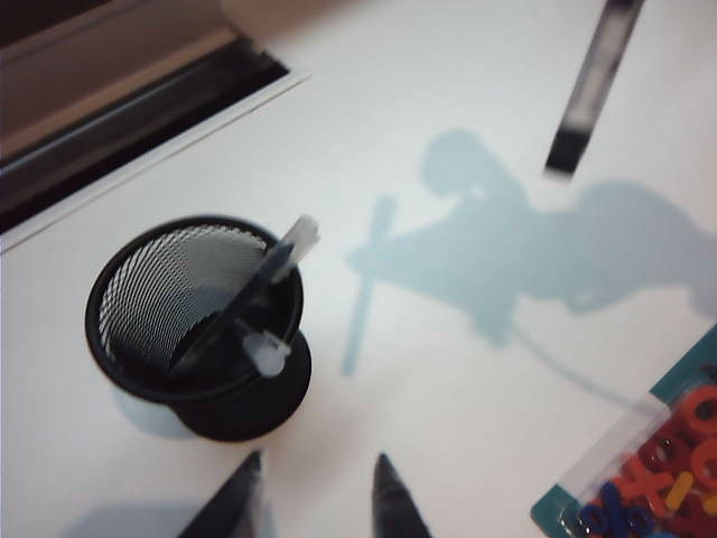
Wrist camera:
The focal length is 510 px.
I'd like the distance from the camera to pixel (132, 68).
Answer: 0.429 meters
What's the distance from my viewpoint to pixel (356, 351)?
Answer: 0.310 meters
How far does the camera sit from pixel (254, 49)?
Answer: 0.446 meters
If you stretched a string from pixel (356, 351) straight to pixel (651, 43), how long would it be?
Answer: 0.395 meters
